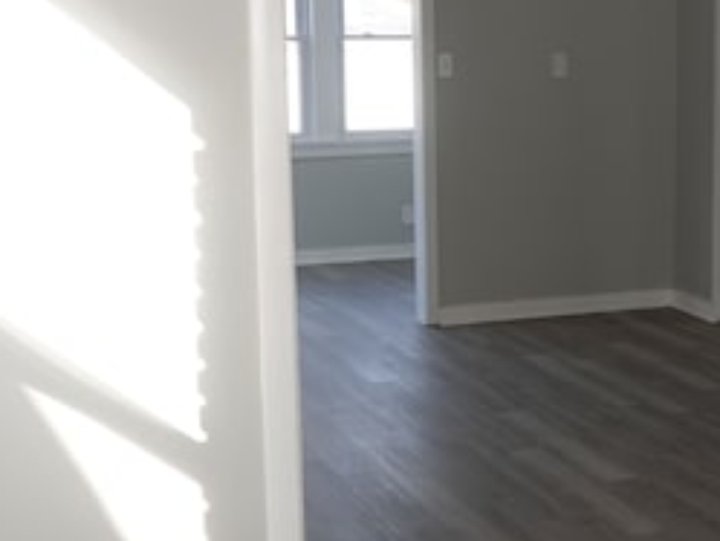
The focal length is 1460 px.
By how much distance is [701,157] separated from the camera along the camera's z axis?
6.83 meters

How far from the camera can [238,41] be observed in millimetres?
2732

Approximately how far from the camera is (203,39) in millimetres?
2715

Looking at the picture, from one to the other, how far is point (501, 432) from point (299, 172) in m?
3.99

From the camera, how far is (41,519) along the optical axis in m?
2.76

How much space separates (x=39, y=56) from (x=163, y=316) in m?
0.52

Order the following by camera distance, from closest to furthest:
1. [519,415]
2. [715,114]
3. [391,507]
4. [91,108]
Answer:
1. [91,108]
2. [391,507]
3. [519,415]
4. [715,114]

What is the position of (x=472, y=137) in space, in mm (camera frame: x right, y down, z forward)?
(530, -624, 6806)

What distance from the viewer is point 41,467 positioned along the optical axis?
2.75 m

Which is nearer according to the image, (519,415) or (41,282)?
(41,282)

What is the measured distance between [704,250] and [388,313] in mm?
1565

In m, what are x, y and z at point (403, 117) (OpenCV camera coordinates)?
(0.27, -0.95, 9.08)

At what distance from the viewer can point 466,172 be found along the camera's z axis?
22.4ft

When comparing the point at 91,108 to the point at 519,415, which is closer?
the point at 91,108

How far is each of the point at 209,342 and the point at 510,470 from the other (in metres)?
2.02

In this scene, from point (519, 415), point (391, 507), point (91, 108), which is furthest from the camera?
point (519, 415)

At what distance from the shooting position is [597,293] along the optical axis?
277 inches

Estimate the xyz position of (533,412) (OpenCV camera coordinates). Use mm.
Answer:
(629, 514, 5244)

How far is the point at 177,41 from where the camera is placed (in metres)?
2.71

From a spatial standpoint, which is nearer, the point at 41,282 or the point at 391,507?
the point at 41,282

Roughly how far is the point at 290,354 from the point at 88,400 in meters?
0.38

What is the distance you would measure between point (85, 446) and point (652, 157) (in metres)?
4.76

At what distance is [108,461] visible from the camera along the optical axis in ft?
9.10
